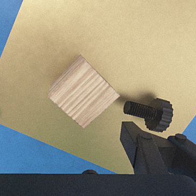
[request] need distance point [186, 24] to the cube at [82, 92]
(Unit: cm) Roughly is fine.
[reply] 14 cm.
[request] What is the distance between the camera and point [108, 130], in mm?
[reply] 267 mm.
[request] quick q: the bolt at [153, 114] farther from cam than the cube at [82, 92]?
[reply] Yes.
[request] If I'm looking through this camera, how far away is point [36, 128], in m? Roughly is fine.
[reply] 0.25 m.
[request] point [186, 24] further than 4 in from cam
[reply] Yes.
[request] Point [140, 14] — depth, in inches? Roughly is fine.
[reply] 9 in.
